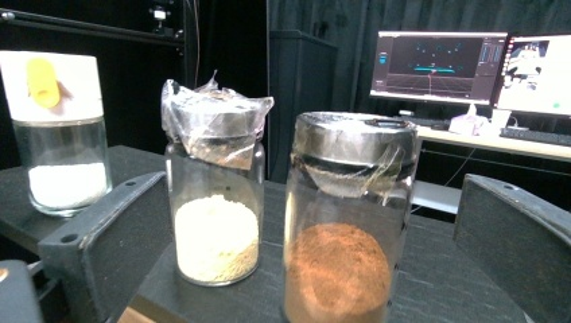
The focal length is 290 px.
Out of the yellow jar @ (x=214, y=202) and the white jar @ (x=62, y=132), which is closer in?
yellow jar
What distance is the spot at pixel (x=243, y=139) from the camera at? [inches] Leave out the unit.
6.0
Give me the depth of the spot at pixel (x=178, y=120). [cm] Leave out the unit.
14.8
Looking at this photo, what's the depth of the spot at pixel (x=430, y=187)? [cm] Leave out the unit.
167.7
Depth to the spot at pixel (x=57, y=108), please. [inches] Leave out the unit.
8.3
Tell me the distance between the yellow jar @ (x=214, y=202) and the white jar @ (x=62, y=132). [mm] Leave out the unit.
150
